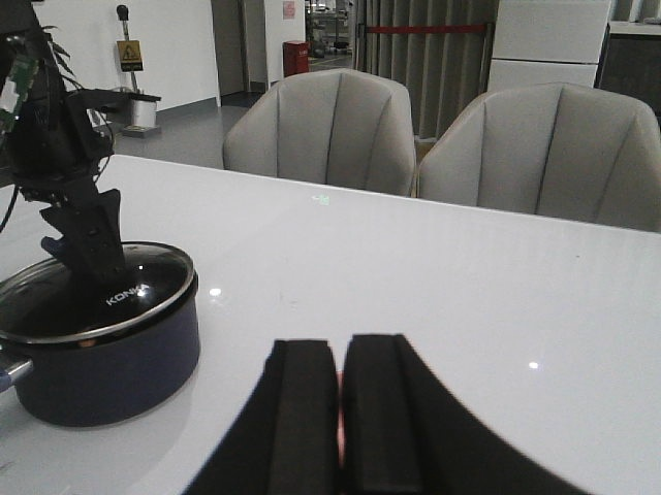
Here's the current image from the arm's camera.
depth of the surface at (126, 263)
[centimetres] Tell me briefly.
From where the picture was taken, the surface at (126, 263) is about 47.0 centimetres away.
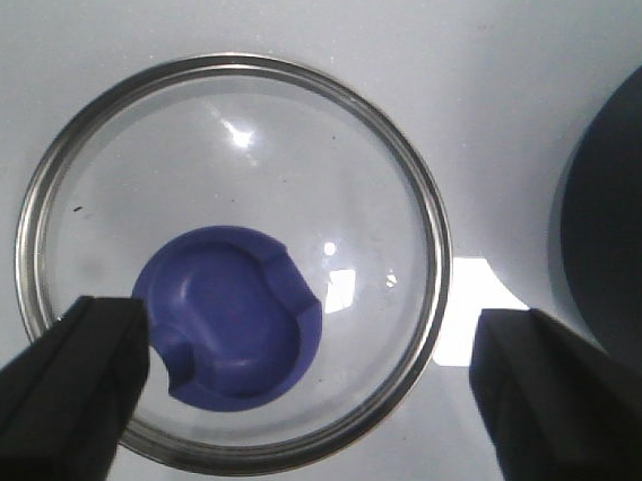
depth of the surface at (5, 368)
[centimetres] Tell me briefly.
From where the picture was taken, the surface at (5, 368) is about 8.5 centimetres away.
